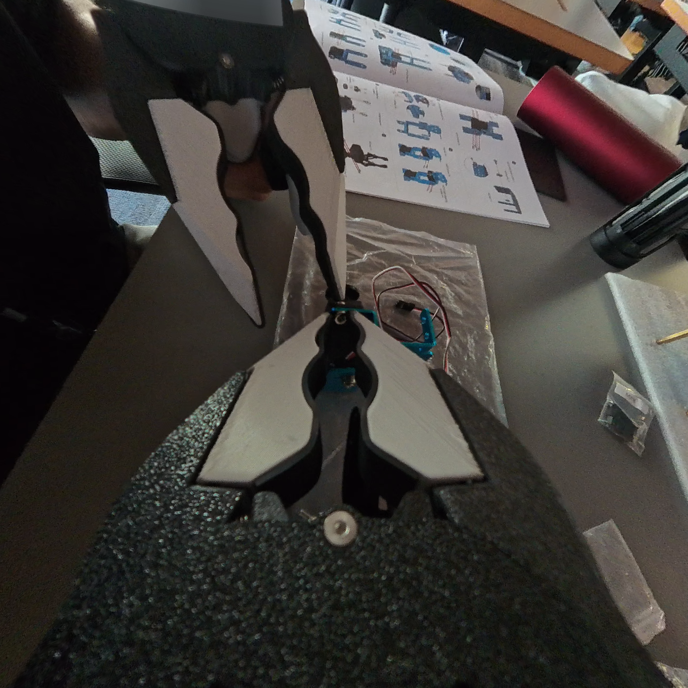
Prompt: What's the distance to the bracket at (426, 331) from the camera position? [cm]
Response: roughly 16.2 centimeters

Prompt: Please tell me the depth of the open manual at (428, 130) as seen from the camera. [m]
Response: roughly 0.352 meters

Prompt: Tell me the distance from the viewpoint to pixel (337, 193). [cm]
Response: roughly 14.6 centimeters

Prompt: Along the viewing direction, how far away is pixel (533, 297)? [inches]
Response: roughly 10.9 inches

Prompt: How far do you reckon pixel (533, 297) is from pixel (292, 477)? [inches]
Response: roughly 11.6 inches

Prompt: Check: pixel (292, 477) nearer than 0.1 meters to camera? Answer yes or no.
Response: yes

